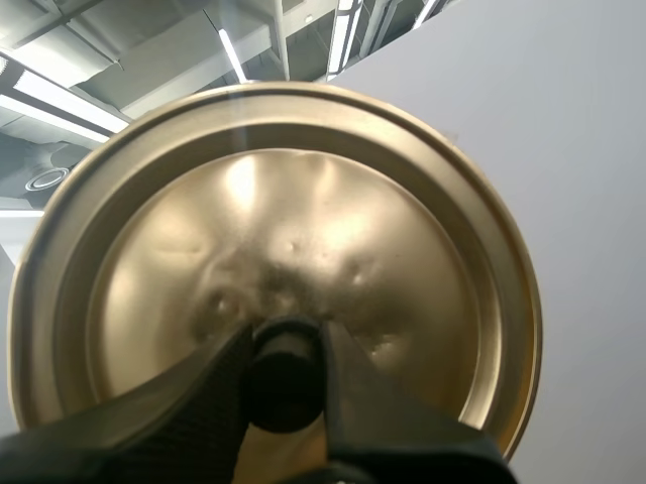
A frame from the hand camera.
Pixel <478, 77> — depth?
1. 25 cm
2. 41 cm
2. 41 cm
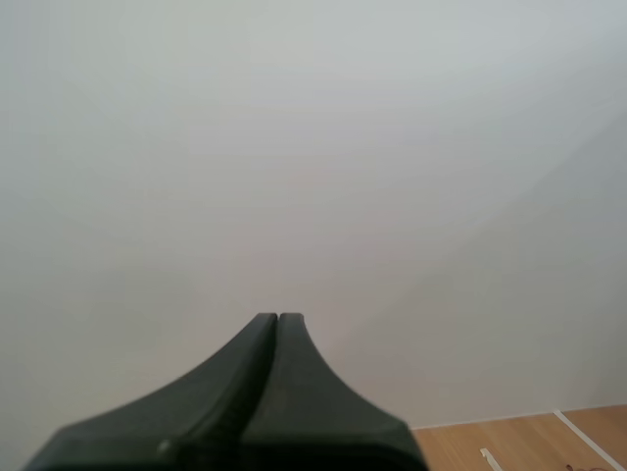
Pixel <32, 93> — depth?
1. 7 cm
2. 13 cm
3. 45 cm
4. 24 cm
3. 45 cm
